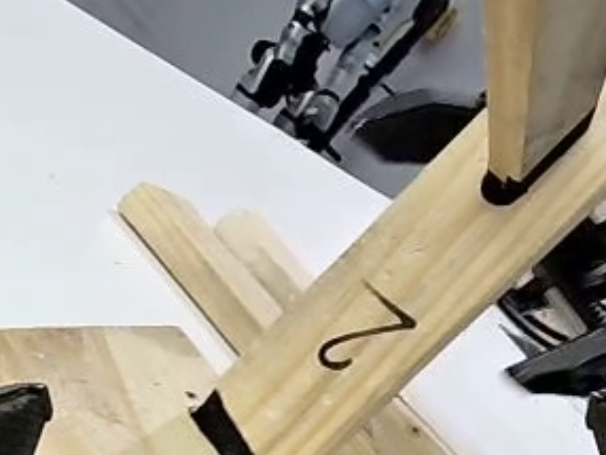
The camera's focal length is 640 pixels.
The z-distance from the camera to point (268, 377) is 0.212 m.
The distance between the lens and point (185, 259) is 0.304 m.
The estimated depth of point (556, 293) from the camera is 0.294 m.
Along the camera's viewing axis, point (581, 166) is 0.198 m out.
Point (556, 293) and point (268, 377) are 0.155 m apart.
The camera sees point (410, 350) at a depth of 0.201 m.
The scene depth at point (393, 212) is 0.216 m.
Seen from the camera, point (274, 335) lies at a depth of 0.217 m.
